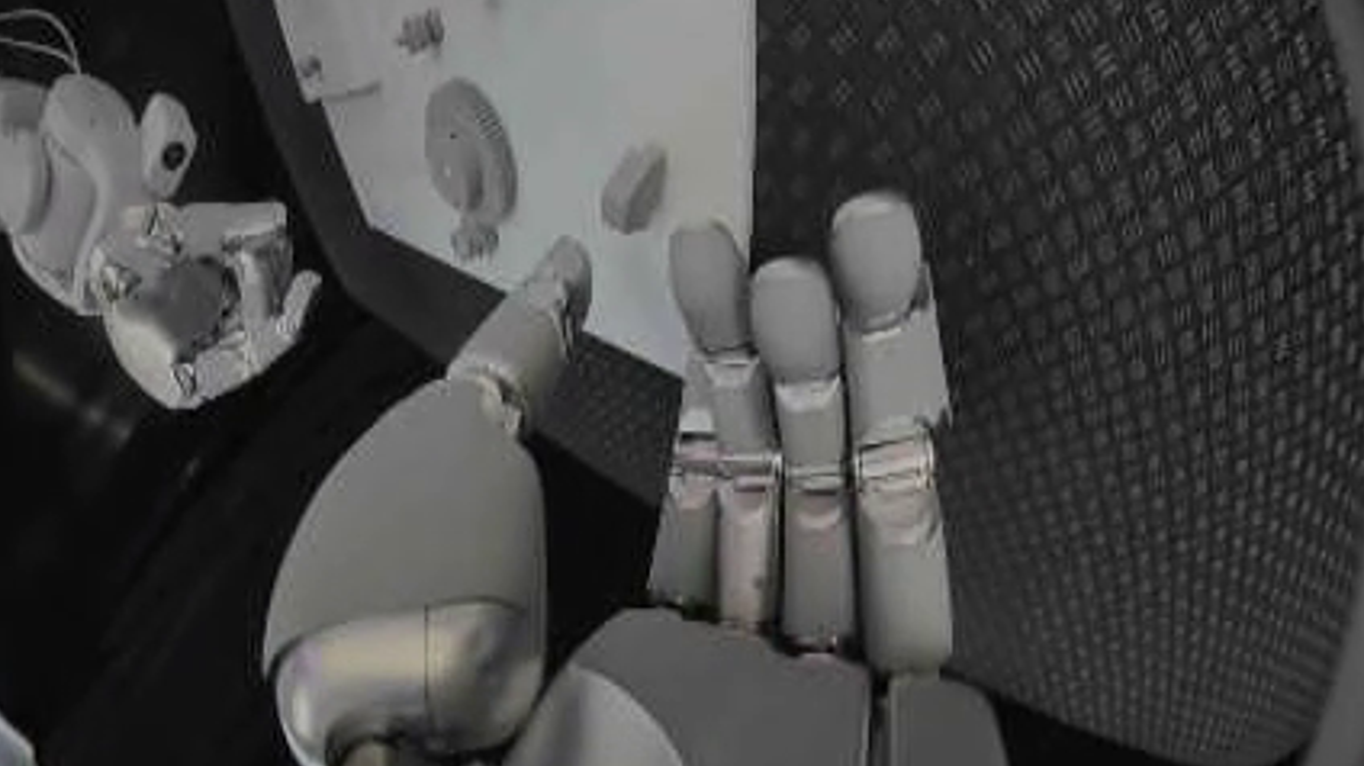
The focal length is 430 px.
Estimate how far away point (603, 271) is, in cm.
19.2
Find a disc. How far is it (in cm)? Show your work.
Pixel: (468, 162)
Edge pixels: (444, 82), (498, 244)
Apparent span = √((498 - 444)² + (244 - 82)²) = 171 px
True span ≈ 7.4 cm
Depth = focal length × true span / apparent span = 430 × 7.4 / 171 = 18.6 cm
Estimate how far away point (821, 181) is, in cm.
11.7
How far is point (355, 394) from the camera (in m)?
1.020
